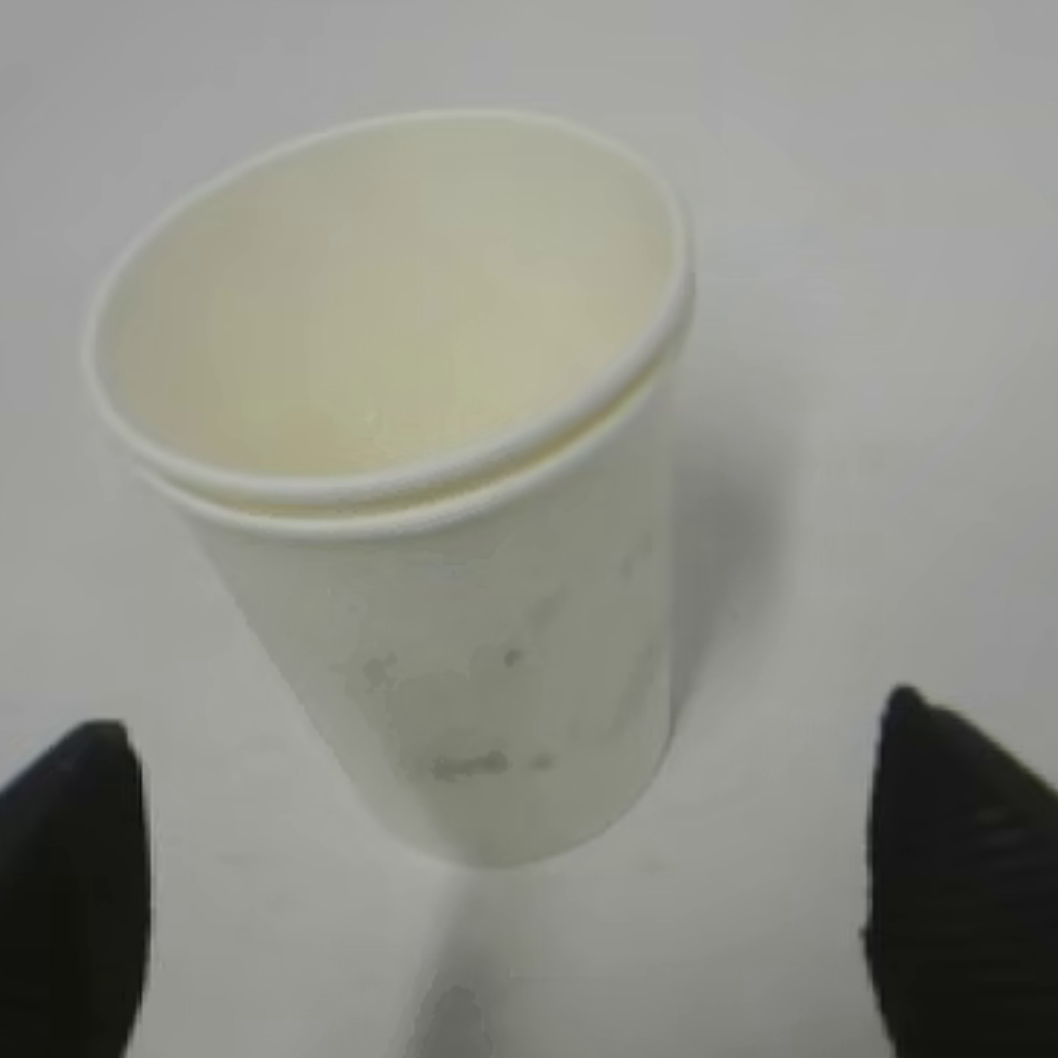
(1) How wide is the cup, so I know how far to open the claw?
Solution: It's about 6.5 centimetres across.
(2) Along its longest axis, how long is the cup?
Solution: Around 9.5 centimetres long.
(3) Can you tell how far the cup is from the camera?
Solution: About 20.6 centimetres.
